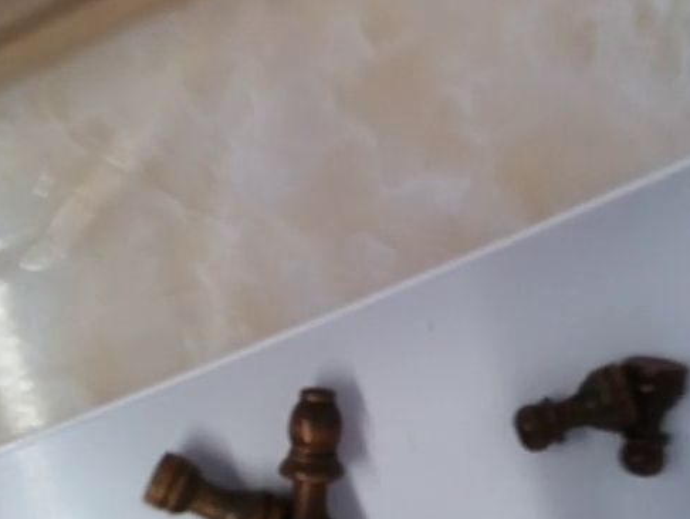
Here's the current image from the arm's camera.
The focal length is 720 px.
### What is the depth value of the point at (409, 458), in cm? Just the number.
16.9

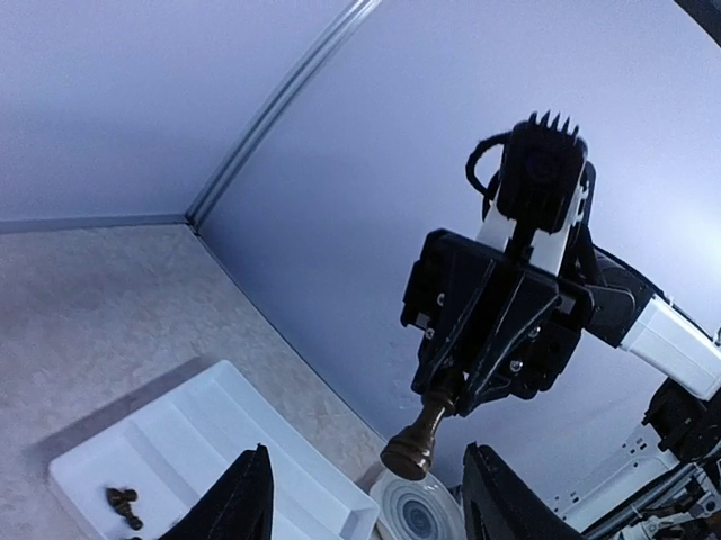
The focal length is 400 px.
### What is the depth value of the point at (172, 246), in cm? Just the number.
60.4

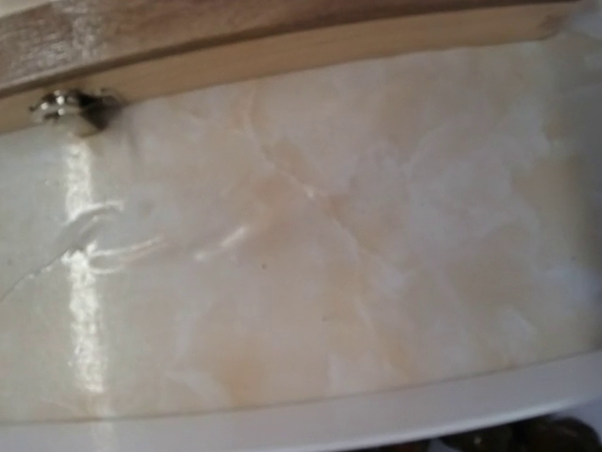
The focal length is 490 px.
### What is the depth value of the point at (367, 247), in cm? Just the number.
12.7

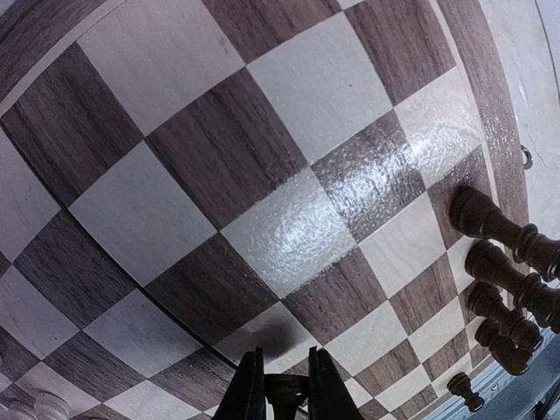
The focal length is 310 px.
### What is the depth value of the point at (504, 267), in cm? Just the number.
9.7

